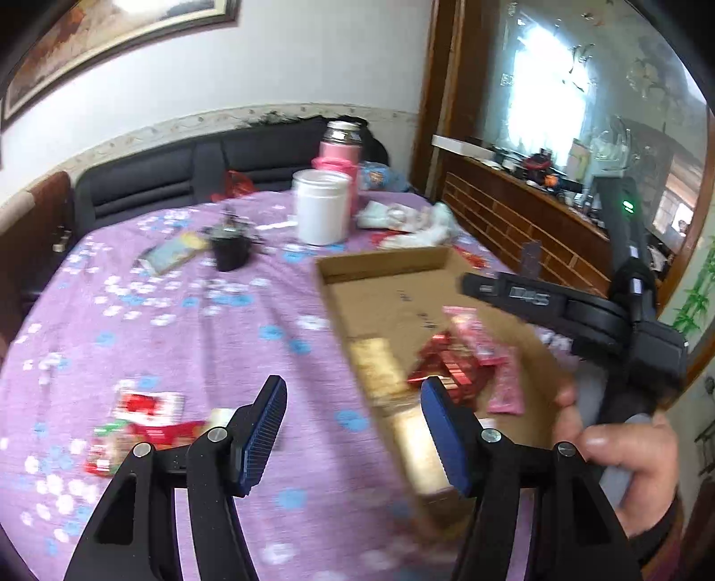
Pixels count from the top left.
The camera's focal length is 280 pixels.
the surface at x=411, y=116 further than 93 cm from cam -> Yes.
the surface at x=159, y=363 further than 53 cm from cam -> No.
the surface at x=405, y=221 further than 30 cm from cam -> Yes.
